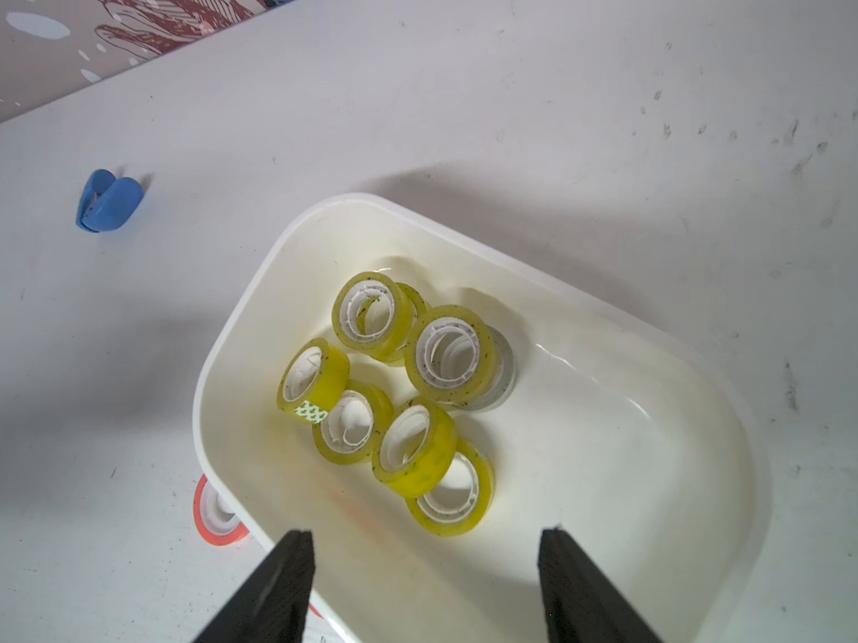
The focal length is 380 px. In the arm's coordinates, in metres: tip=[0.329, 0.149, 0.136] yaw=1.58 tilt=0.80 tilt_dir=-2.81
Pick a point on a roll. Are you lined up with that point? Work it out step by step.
Roll: pixel (317, 354)
Going straight down, the gripper lands at: (490, 499)
Offset right in the image: about -0.108 m
Offset up in the image: about 0.078 m
Image right, in the arm's axes = (cos(yaw), sin(yaw)) = (cos(1.58), sin(1.58)) = (-0.009, 1.000)
Image up, in the arm's axes = (-sin(yaw), cos(yaw)) = (-1.000, -0.009)
Move = offset right * image right + offset up * image up = -0.108 * (-0.009, 1.000) + 0.078 * (-1.000, -0.009) = (-0.077, -0.109) m
New position = tip + move = (0.329, 0.149) + (-0.077, -0.109) = (0.252, 0.040) m
Distance to move = sqrt((-0.077)^2 + (-0.109)^2) = 0.133 m
Lined up (within 0.02 m)? 0.133 >= 0.02, so no
